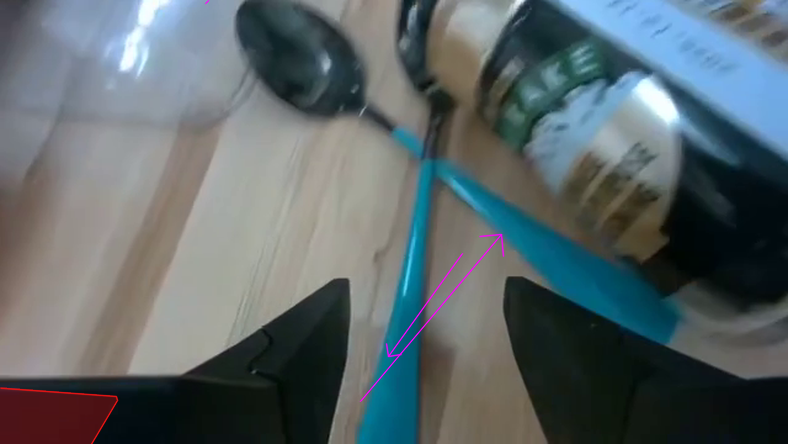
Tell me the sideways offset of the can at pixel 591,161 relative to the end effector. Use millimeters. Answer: 34 millimeters to the right.
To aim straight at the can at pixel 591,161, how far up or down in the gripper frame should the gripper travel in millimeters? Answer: 39 millimeters up.
